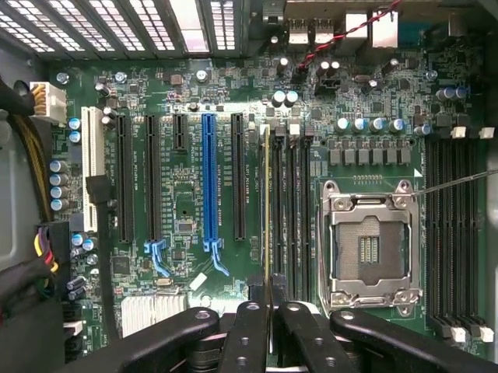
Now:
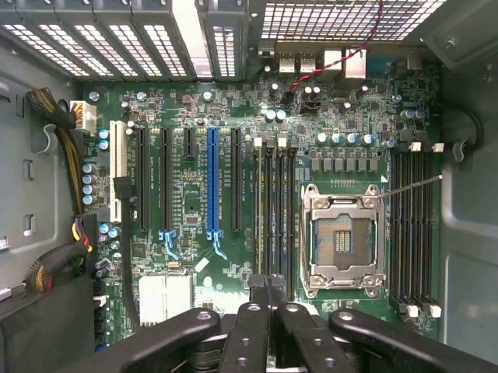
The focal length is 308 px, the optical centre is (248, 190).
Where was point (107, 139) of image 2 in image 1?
[79, 130]
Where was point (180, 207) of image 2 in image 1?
[170, 212]
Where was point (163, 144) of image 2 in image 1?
[147, 134]
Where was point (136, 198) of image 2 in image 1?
[116, 202]
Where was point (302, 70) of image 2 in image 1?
[317, 40]
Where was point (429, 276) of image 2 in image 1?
[475, 290]
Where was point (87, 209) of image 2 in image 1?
[57, 216]
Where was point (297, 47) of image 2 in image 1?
[312, 10]
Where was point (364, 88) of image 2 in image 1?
[393, 62]
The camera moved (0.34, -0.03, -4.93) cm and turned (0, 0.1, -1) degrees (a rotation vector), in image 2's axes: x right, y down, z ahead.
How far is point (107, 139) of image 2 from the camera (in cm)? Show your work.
In image 1: (79, 130)
Lens distortion: small
Corrected for the turn = (79, 130) rotated by (0, -0.1, 1) degrees = (79, 127)
Disparity in x = 79 - 107 = -28 px
Pixels from centre = 79 - 248 = -169 px
Depth = (focal length × move right - pixels from centre × move ahead) / disparity = (308 × 0.34 - (-169) × (-4.93)) / (-28) = (104.72 - 833.17) / (-28) = -728.45 / (-28) = 26.0 cm
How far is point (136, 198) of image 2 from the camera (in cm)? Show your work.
In image 1: (116, 202)
Lens distortion: small
Corrected for the turn = (116, 202) rotated by (0, -0.1, 1) degrees = (115, 200)
Disparity in x = 115 - 136 = -21 px
Pixels from centre = 115 - 248 = -133 px
Depth = (focal length × move right - pixels from centre × move ahead) / disparity = (308 × 0.34 - (-133) × (-4.93)) / (-21) = (104.72 - 655.69) / (-21) = -550.97 / (-21) = 26.2 cm
